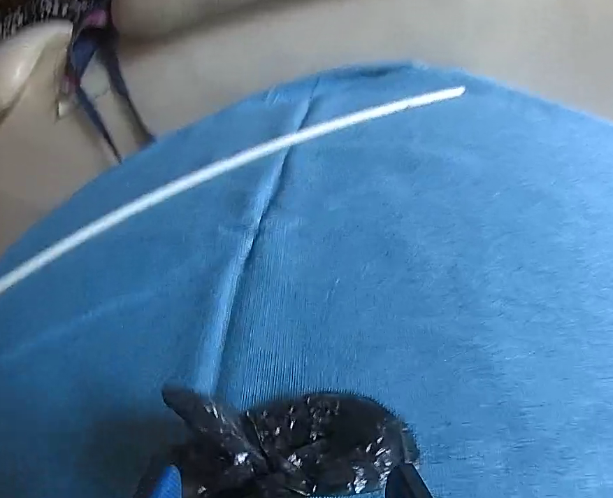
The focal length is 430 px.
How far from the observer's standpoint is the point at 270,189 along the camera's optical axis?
31.7 centimetres

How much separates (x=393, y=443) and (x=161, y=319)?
0.536 feet

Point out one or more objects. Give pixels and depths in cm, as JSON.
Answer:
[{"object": "white tube", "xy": [201, 176], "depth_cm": 36.2}, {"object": "black bag", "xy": [292, 492], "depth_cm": 11.6}, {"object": "cream sofa", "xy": [412, 1], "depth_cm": 42.0}]

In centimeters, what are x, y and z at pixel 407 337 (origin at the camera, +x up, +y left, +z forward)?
(-4.0, -4.7, 19.4)

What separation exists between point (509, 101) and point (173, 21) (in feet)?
1.290

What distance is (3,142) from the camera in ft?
2.036

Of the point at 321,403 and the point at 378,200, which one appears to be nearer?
the point at 321,403

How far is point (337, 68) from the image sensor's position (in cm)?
47.9

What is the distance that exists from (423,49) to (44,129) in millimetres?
576

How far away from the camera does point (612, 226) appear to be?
0.217 m

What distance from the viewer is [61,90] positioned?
1.817 ft

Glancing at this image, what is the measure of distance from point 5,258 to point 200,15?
0.362 m

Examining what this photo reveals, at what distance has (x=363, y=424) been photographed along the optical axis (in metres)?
0.134

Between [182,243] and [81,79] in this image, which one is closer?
[182,243]

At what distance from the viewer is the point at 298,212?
287 millimetres

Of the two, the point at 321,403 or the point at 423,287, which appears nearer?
the point at 321,403

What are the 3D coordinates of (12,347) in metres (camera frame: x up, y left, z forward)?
(-0.063, 0.225, 0.267)

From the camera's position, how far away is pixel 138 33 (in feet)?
1.618
